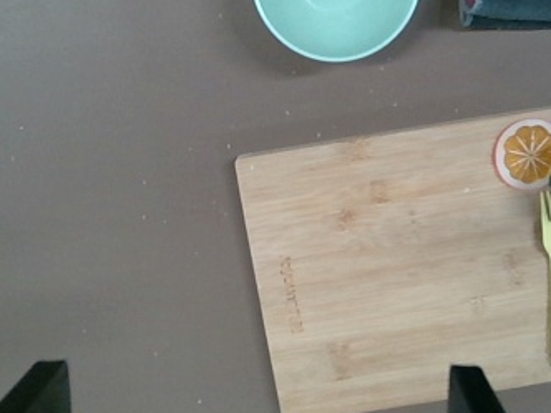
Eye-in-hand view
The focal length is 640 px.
<question>Estimate how far the orange slice sits to the left or right of the gripper tips.
1: 7.5 inches to the left
2: 7.5 inches to the right</question>
<answer>2</answer>
<question>How much up or down, in gripper terms, separates the jaws' aim from the orange slice?
1: 0.8 inches down
2: 0.8 inches up</question>
<answer>2</answer>
<question>What is the distance between the camera and the orange slice?
1: 20.1 inches
2: 39.5 inches</question>
<answer>1</answer>
